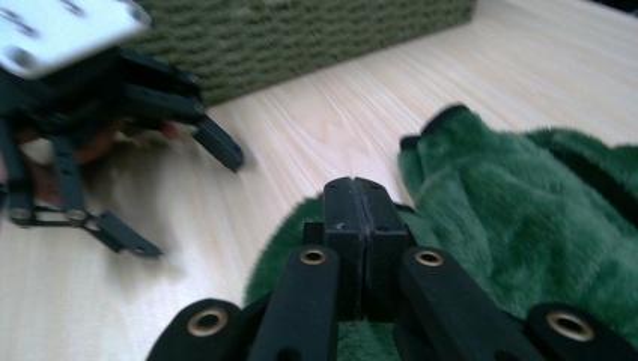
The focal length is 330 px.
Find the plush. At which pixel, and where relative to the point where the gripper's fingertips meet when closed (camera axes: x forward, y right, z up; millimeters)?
[525, 226], offset (38, 87, -15)

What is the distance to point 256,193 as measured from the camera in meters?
0.23

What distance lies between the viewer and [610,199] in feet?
0.55

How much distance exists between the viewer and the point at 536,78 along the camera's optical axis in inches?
11.30

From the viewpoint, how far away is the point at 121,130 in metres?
0.26

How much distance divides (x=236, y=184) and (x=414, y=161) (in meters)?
0.12

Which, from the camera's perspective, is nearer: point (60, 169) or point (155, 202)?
point (60, 169)

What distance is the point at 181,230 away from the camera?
21.6cm

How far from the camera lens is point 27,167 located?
0.17 m

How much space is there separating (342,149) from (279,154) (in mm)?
49

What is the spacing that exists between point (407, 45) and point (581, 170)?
213 mm

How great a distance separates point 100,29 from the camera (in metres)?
0.15

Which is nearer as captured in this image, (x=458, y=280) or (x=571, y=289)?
(x=458, y=280)

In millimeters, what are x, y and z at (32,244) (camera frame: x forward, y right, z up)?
(220, -194, -43)

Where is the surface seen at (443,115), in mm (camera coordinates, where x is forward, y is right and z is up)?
(201, 77, 40)

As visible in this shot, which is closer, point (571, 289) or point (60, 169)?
point (571, 289)

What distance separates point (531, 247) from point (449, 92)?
17.5 cm

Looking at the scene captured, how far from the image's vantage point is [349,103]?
0.29 m
